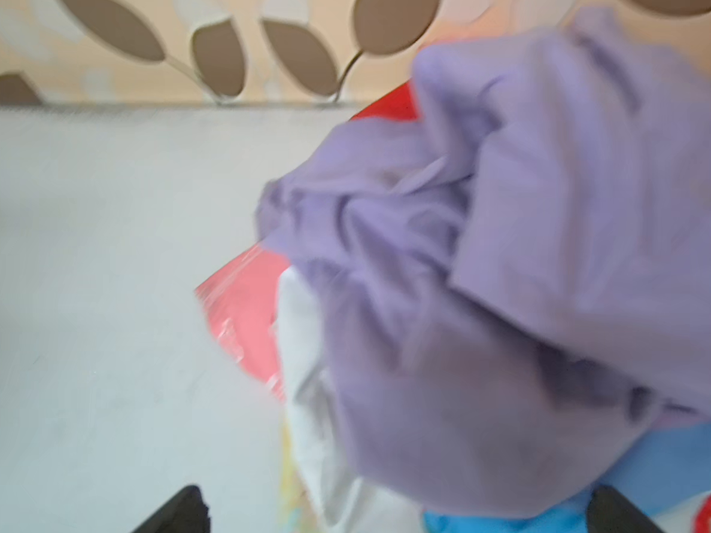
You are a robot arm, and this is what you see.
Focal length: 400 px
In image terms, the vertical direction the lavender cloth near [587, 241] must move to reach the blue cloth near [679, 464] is down.
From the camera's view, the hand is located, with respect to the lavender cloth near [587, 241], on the left.
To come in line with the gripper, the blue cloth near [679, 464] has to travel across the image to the left.
